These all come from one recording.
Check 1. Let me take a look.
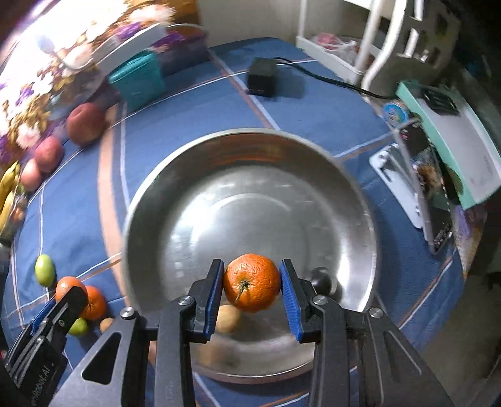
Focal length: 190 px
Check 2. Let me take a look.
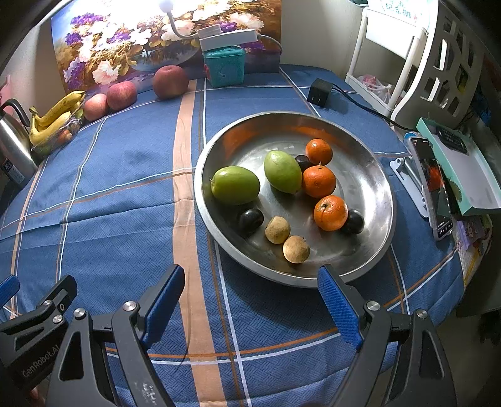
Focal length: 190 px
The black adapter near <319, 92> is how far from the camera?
Its depth is about 29.3 cm.

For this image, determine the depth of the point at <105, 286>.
Around 16.1 cm.

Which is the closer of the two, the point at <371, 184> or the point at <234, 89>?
The closer one is the point at <371, 184>.

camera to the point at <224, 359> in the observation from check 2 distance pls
About 13.7 cm from the camera.

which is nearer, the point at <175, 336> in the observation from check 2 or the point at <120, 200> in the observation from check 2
The point at <175, 336> in the observation from check 2.

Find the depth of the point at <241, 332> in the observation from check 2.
Approximately 15.1 cm.

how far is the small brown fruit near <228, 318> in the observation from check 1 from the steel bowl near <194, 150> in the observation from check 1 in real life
About 15.9 cm, straight-line.

